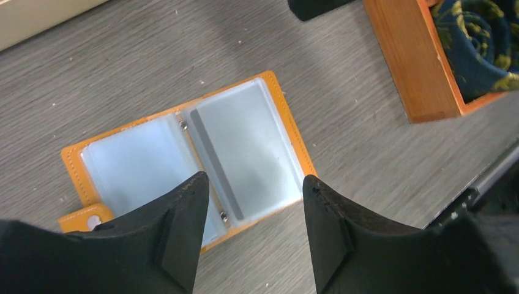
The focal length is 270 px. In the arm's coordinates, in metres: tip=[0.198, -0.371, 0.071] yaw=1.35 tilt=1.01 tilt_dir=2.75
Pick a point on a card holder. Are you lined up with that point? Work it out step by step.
Card holder: pixel (227, 135)
Where the gripper would land, going straight down: (241, 180)
Gap right in the image ~ -0.010 m
Gap up in the image ~ 0.032 m
Image right, in the arm's axes = (cos(yaw), sin(yaw)) = (cos(1.35), sin(1.35)) = (0.219, 0.976)
Image up, in the arm's axes = (-sin(yaw), cos(yaw)) = (-0.976, 0.219)
Move = gap right * image right + gap up * image up = -0.010 * (0.219, 0.976) + 0.032 * (-0.976, 0.219) = (-0.033, -0.003) m
New position = tip + move = (0.198, -0.371) + (-0.033, -0.003) = (0.165, -0.374) m
Distance to move = sqrt((-0.033)**2 + (-0.003)**2) = 0.033 m
Lined up (within 0.02 m)? 0.033 >= 0.02, so no
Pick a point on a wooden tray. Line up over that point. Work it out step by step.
Wooden tray: pixel (401, 18)
Where the gripper would land, going straight down: (241, 180)
Gap right in the image ~ 0.124 m
Gap up in the image ~ 0.128 m
Image right, in the arm's axes = (cos(yaw), sin(yaw)) = (cos(1.35), sin(1.35)) = (0.219, 0.976)
Image up, in the arm's axes = (-sin(yaw), cos(yaw)) = (-0.976, 0.219)
Move = gap right * image right + gap up * image up = 0.124 * (0.219, 0.976) + 0.128 * (-0.976, 0.219) = (-0.098, 0.149) m
New position = tip + move = (0.198, -0.371) + (-0.098, 0.149) = (0.100, -0.222) m
Distance to move = sqrt((-0.098)**2 + 0.149**2) = 0.178 m
Already lined up (within 0.02 m)? 0.178 >= 0.02, so no
